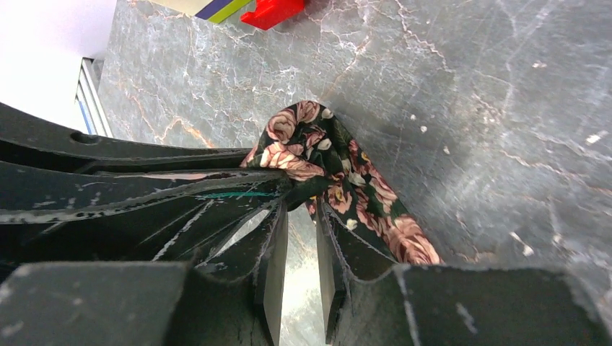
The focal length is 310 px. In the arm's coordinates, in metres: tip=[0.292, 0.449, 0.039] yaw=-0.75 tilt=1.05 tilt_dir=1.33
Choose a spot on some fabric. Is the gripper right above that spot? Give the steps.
Fabric: pixel (307, 145)
Spot straight below the gripper: (335, 203)
Gap right in the picture ~ 0.002 m
Gap up in the picture ~ 0.030 m
Picture right, in the arm's axes = (cos(yaw), sin(yaw)) = (cos(-0.75), sin(-0.75)) = (0.732, -0.682)
Picture up, in the arm's axes = (-sin(yaw), cos(yaw)) = (0.682, 0.732)
Move = gap right * picture right + gap up * picture up = 0.002 * (0.732, -0.682) + 0.030 * (0.682, 0.732) = (0.022, 0.021) m
Target = tip + move = (0.292, 0.449) + (0.022, 0.021) = (0.314, 0.470) m
Distance to move = sqrt(0.022**2 + 0.021**2) = 0.030 m
Lined up (within 0.02 m)? 0.030 >= 0.02, so no
